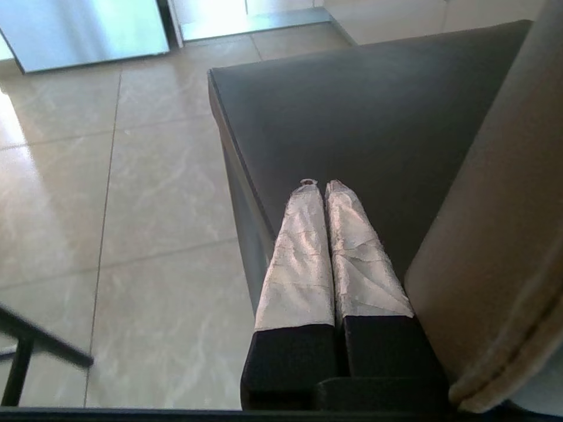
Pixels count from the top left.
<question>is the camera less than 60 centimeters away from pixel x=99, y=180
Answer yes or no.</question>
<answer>no</answer>
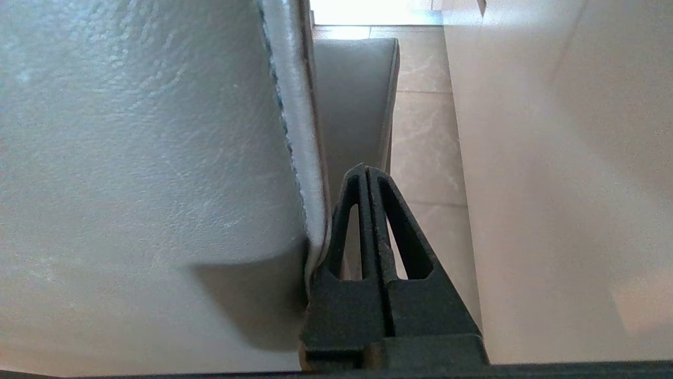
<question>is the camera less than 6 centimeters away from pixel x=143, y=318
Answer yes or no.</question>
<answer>no</answer>
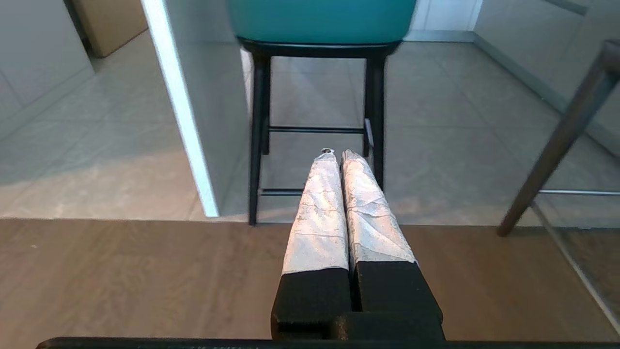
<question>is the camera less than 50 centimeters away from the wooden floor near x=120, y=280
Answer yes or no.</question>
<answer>no</answer>
